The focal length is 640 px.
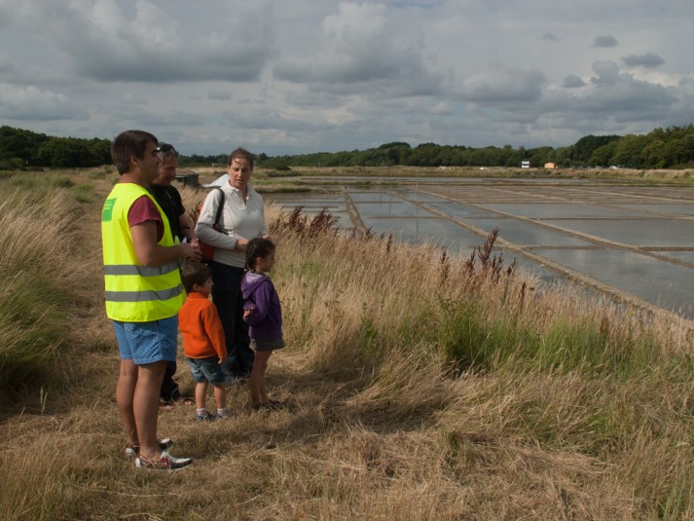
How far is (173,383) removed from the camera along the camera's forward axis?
498 cm

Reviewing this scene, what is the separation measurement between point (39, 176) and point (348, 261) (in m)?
22.7

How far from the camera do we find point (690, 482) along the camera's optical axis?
11.3ft

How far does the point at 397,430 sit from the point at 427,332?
178cm

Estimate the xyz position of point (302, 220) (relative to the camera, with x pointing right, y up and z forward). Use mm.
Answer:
(-835, 746, 12051)

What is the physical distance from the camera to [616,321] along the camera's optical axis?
20.3 ft

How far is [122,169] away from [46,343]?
2539 mm

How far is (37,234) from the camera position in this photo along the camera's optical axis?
8.24m

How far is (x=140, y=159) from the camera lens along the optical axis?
138 inches

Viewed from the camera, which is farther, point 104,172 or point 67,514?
point 104,172

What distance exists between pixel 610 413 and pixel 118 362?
13.1 feet

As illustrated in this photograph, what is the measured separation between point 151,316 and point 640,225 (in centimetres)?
1902

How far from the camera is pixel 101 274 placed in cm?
944

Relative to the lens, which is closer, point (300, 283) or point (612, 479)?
point (612, 479)

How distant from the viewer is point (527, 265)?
12.1 meters

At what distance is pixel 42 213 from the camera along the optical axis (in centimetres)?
1131

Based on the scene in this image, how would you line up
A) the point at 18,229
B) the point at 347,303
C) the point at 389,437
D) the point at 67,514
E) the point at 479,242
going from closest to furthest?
the point at 67,514, the point at 389,437, the point at 347,303, the point at 18,229, the point at 479,242

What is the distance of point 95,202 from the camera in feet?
72.1

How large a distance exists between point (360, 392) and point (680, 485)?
228 centimetres

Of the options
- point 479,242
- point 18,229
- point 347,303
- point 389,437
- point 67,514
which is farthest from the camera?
point 479,242

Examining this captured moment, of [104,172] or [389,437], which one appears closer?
[389,437]

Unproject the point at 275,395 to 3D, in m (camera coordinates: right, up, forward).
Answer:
(-0.54, -1.04, 4.95)

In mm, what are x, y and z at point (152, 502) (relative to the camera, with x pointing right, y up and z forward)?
(-985, -1228, 3279)
